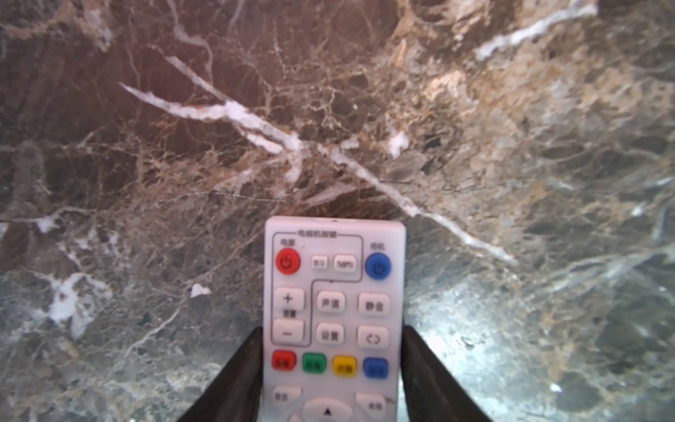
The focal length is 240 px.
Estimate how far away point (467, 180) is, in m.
0.091
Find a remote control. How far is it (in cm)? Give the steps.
Position in the image: (334, 261)
Edge pixels: (263, 318), (401, 322)
Span in pixels = sqrt((401 - 263)^2 + (322 - 318)^2) = 138 px
Actual span: about 4.7 cm
Distance from the camera = focal length * actual span / span in pixels = 240 * 4.7 / 138 = 8.2 cm
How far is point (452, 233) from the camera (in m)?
0.093
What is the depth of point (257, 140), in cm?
9.6
